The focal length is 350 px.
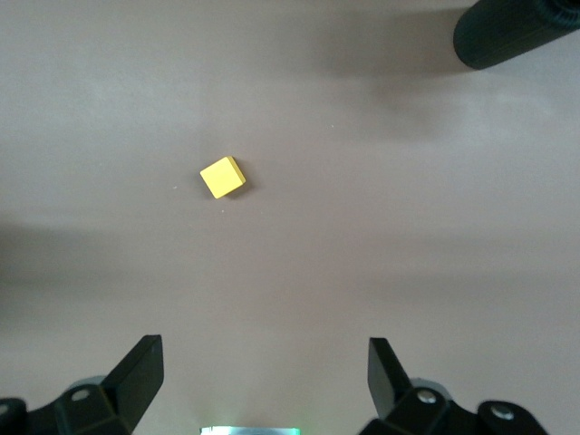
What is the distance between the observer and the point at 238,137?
1.899ft

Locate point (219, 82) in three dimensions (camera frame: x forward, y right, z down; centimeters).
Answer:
(56.2, -11.7, -21.9)

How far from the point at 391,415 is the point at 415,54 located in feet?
1.897

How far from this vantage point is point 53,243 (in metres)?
0.616

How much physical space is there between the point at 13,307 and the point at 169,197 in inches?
14.42

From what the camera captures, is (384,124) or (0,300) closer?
(384,124)

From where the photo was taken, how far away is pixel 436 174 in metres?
0.589

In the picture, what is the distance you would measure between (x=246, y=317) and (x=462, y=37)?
57.8 cm

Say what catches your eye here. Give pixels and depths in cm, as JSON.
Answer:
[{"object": "block", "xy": [223, 177], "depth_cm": 54.3}]

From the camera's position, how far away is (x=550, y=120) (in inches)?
22.53

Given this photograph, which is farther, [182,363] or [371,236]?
[182,363]

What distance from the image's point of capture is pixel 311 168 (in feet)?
1.930

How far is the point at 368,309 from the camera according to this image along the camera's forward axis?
63.6 cm

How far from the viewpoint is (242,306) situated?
2.089 ft

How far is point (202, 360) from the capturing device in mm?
658

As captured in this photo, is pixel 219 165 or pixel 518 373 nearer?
pixel 219 165

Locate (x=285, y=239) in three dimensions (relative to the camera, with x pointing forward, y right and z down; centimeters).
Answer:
(61.2, -1.1, 3.6)

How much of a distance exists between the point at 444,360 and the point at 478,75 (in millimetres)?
506
